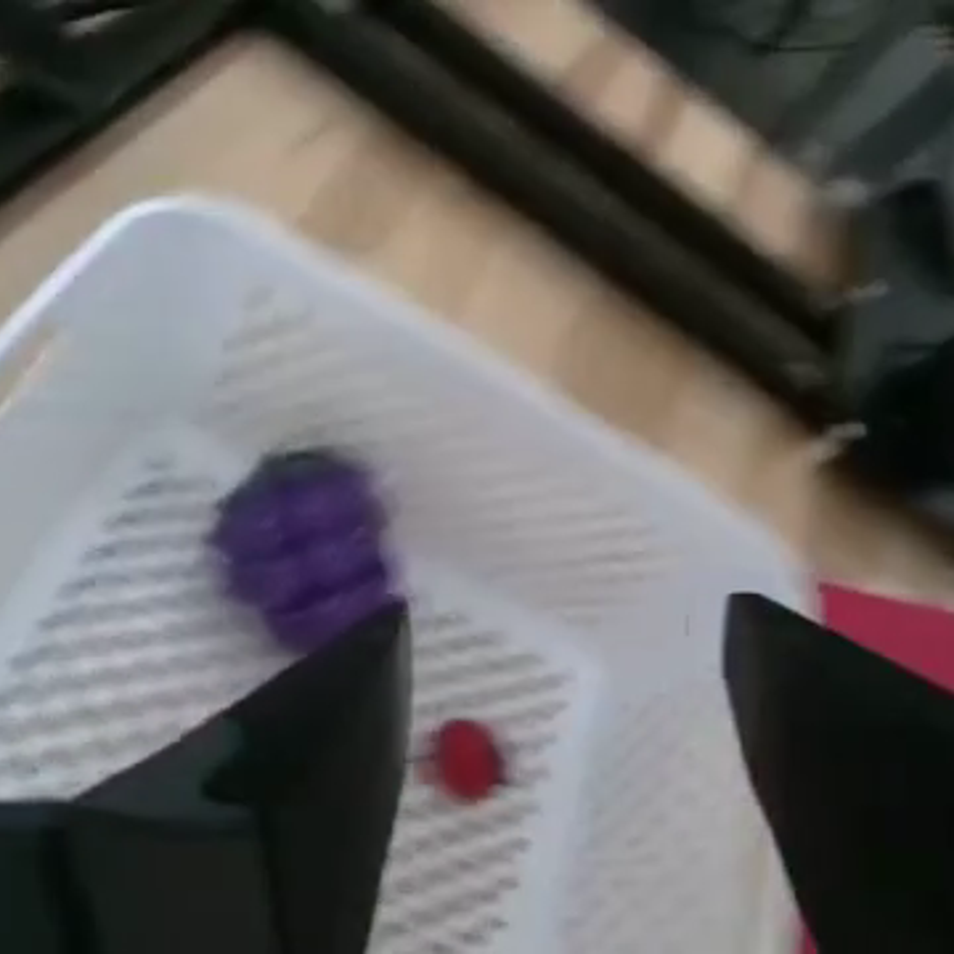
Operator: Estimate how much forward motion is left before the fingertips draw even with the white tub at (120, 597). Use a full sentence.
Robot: Looking down the gripper's axis, the fingertips are behind the white tub at (120, 597) by 10.7 cm.
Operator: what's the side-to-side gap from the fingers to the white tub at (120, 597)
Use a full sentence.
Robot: Taken left-right from the claw, the white tub at (120, 597) is located 10.8 cm to the left.
